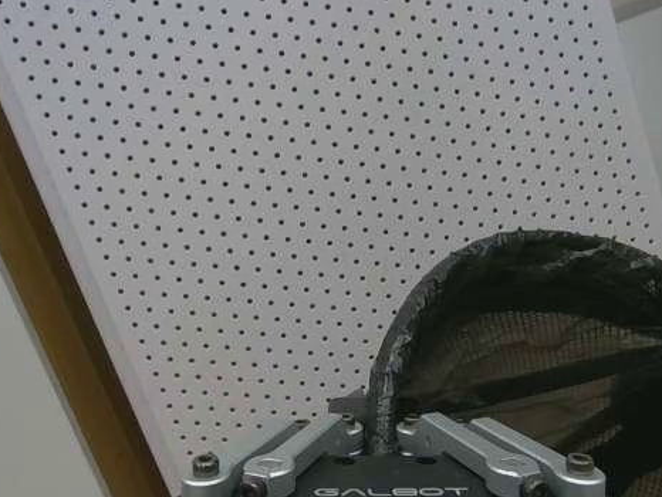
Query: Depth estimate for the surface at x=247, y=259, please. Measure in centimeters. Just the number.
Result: 41.0
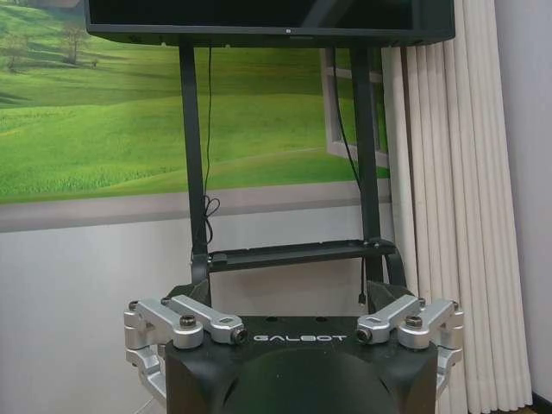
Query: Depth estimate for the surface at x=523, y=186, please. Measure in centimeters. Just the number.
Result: 83.0
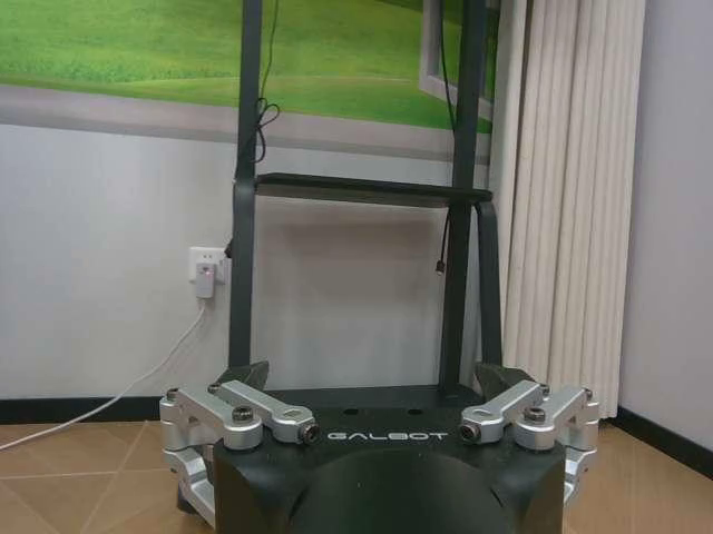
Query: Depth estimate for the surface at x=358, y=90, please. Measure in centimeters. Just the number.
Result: 87.5
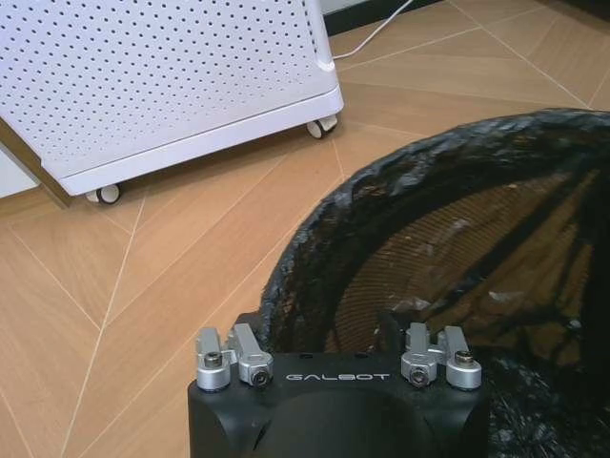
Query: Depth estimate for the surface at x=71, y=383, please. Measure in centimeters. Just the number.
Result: 52.4
